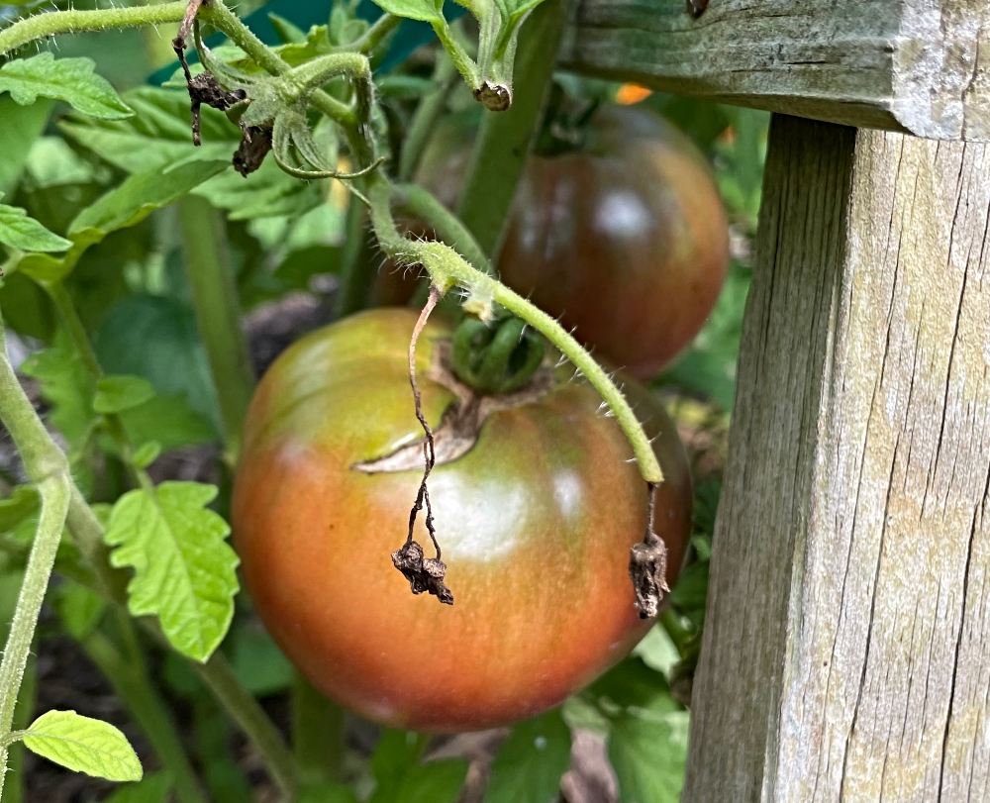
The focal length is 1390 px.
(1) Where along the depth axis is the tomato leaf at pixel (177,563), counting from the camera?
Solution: Close to 27.1 cm.
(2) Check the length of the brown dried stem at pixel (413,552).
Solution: It comes to about 4.9 cm.
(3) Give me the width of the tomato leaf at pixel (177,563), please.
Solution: 2.1 cm or so.
